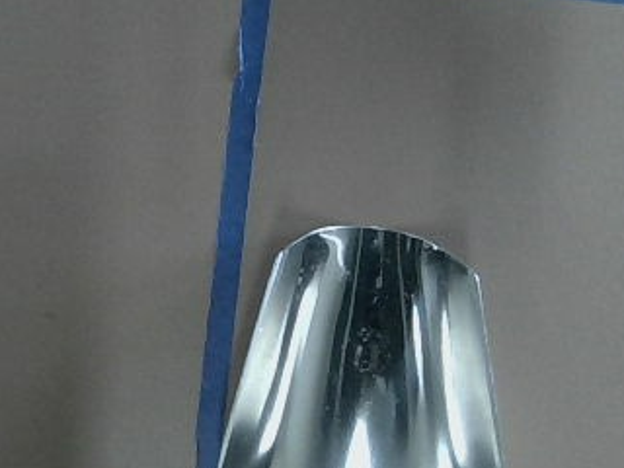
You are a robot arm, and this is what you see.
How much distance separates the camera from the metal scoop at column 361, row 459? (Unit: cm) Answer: It's roughly 31 centimeters from the lens.
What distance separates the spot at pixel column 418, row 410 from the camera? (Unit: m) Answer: About 0.32 meters.
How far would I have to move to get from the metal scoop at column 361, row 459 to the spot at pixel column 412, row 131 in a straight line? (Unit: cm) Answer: 12 centimeters
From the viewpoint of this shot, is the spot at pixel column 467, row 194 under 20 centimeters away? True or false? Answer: false
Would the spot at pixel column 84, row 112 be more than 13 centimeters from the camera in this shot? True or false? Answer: true
